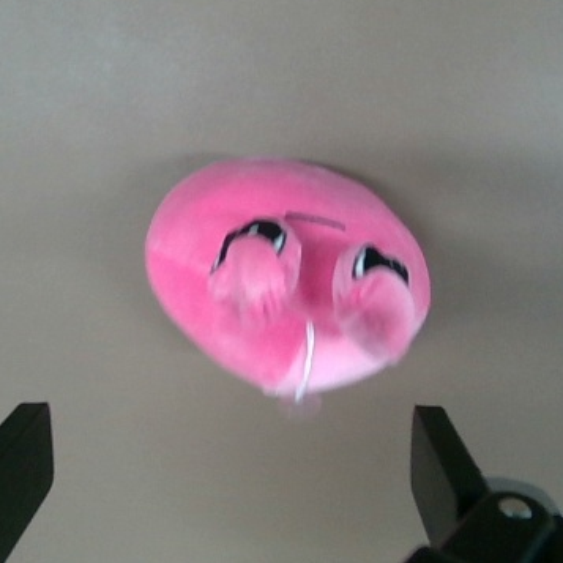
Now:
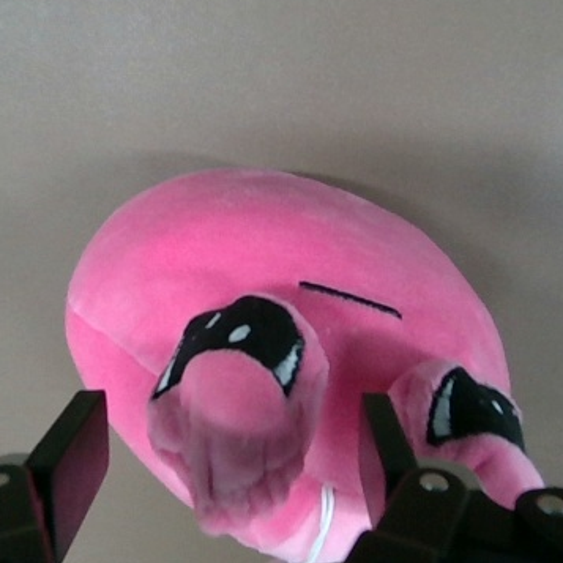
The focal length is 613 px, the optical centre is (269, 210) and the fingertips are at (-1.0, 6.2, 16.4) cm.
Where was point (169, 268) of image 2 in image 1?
[211, 213]
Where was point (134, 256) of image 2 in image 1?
[189, 210]
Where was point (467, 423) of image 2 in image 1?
[369, 267]
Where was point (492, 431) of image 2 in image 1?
[381, 263]
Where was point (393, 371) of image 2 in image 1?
[336, 252]
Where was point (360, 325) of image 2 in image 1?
[321, 234]
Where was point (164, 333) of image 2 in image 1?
[212, 247]
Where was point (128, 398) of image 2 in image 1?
[194, 289]
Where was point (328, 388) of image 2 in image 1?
[302, 264]
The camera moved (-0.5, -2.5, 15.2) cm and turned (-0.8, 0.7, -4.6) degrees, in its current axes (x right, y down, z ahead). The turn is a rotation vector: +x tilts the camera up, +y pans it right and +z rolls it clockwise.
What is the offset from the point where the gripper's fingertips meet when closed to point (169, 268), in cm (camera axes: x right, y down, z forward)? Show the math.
Same point in image 1: (211, 213)
Lens distortion: small
Without the rotation = (211, 213) rotated by (0.8, -0.7, 4.6) degrees = (204, 199)
Shift in y = 199 - 268 = -69 px
Pixels from centre = 199 - 210 = -11 px
Depth = (focal length × move down - pixels from centre × move ahead) / shift = (613 × (-2.5) - (-11) × 15.2) / (-69) = (-1532.5 - (-167.2)) / (-69) = -1365.3 / (-69) = 19.8 cm
Right of the camera = (x - centre x) × depth / focal length = (169 - 269) × 19.8 / 613 = -3.2 cm
Down from the camera = (y - centre y) × depth / focal length = (268 - 210) × 19.8 / 613 = 1.9 cm
From the fingertips = (right, down, depth) - fingertips = (-3.2, 1.9, 19.8) - (-1.0, 6.2, 16.4) = (-2.2, -4.3, 3.4) cm
Between the fingers? no
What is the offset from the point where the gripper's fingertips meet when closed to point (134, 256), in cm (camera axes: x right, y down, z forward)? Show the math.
Same point in image 1: (189, 210)
Lens distortion: small
Without the rotation = (189, 210) rotated by (0.8, -0.7, 4.6) degrees = (182, 195)
Shift in y = 195 - 256 = -61 px
Pixels from centre = 195 - 210 = -15 px
Depth = (focal length × move down - pixels from centre × move ahead) / shift = (613 × (-2.5) - (-15) × 15.2) / (-61) = (-1532.5 - (-228)) / (-61) = -1304.5 / (-61) = 21.4 cm
Right of the camera = (x - centre x) × depth / focal length = (134 - 269) × 21.4 / 613 = -4.7 cm
Down from the camera = (y - centre y) × depth / focal length = (256 - 210) × 21.4 / 613 = 1.6 cm
From the fingertips = (right, down, depth) - fingertips = (-4.7, 1.6, 21.4) - (-1.0, 6.2, 16.4) = (-3.7, -4.6, 5.0) cm
Between the fingers? no
